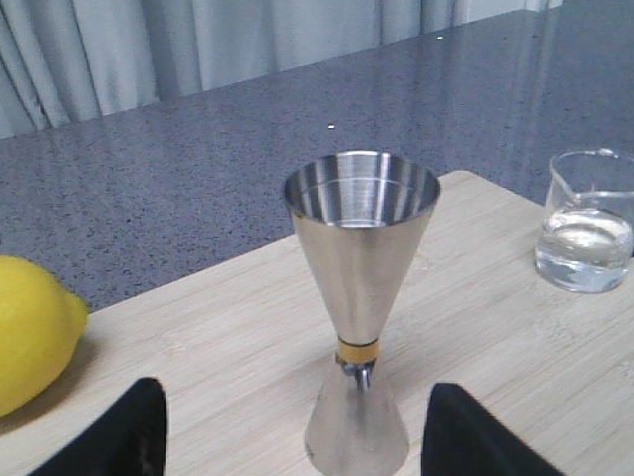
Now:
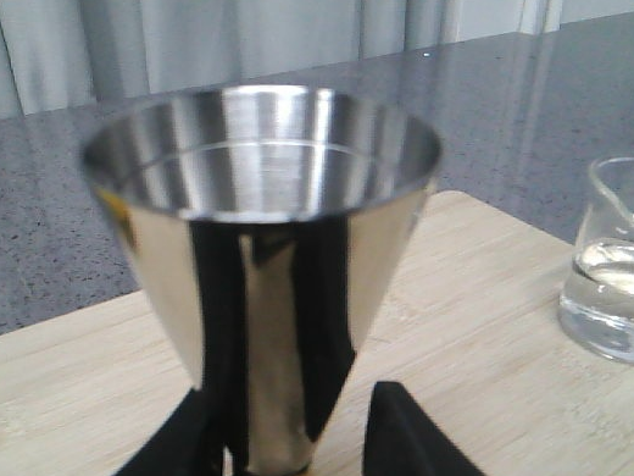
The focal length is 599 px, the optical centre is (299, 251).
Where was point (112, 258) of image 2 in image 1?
[205, 233]
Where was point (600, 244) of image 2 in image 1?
[561, 212]
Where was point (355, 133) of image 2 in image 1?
[401, 174]
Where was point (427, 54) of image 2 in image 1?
[440, 37]
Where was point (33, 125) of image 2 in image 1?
[114, 125]
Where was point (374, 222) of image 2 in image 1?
[409, 225]
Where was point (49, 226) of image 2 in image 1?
[152, 211]
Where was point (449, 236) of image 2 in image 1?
[458, 207]
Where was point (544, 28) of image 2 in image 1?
[548, 4]
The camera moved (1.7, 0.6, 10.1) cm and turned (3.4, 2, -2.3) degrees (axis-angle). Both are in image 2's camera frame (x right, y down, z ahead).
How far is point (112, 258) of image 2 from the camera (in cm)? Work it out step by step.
Match in image 1: (205, 233)
Lens distortion: small
Corrected for the turn = (205, 233) rotated by (-3.4, -2, 2.3) degrees = (184, 264)
Shift in x = 184 − 112 = 72 px
Pixels from centre = 184 − 299 = -115 px
Depth = (focal length × move right − pixels from centre × move ahead) ÷ shift = (599 × 1.7 − (-115) × 10.1) ÷ 72 = (1018.3 − (-1161.5)) ÷ 72 = 2179.8 ÷ 72 = 30.3 cm
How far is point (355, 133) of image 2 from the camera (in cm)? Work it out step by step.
Match in image 1: (401, 174)
Lens distortion: small
Corrected for the turn = (401, 174) rotated by (-3.4, -2, 2.3) degrees = (381, 214)
Shift in y = 214 − 133 = 81 px
Pixels from centre = 214 − 251 = -37 px
Depth = (focal length × move down − pixels from centre × move ahead) ÷ shift = (599 × 0.6 − (-37) × 10.1) ÷ 81 = (359.4 − (-373.7)) ÷ 81 = 733.1 ÷ 81 = 9.1 cm
